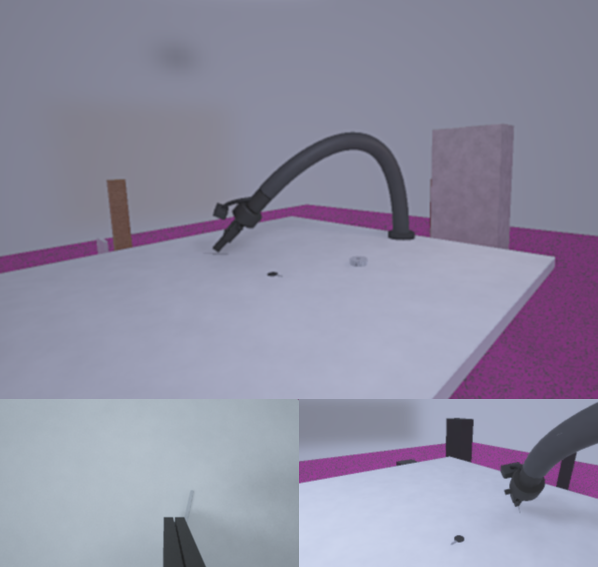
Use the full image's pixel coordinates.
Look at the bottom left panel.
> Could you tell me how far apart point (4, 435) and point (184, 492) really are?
15.4 cm.
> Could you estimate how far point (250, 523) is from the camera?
14.5 cm.
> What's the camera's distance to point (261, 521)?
14.8 cm.
